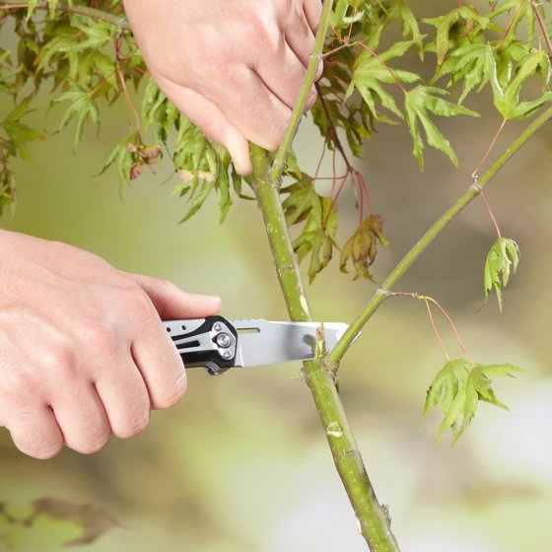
depth of the stainless steel blade at 281,341
Roughly is fine. about 710 millimetres
Find the distance between the surface at 5,390 and the camera. Roughly is fine. about 635 millimetres
The folding knife or the surface at 536,207: which one is farther away from the camera? the surface at 536,207
How far off is the surface at 23,303 from whoever took this picture? Roughly is fine. about 630 millimetres
Please determine how far apart the stainless steel blade at 281,341 and the folding knife at 247,342 are. Roughly is fine. about 18 millimetres
Taking depth into account, what's the distance between the surface at 536,207 and the surface at 126,318? Roughly is fine. about 472 millimetres
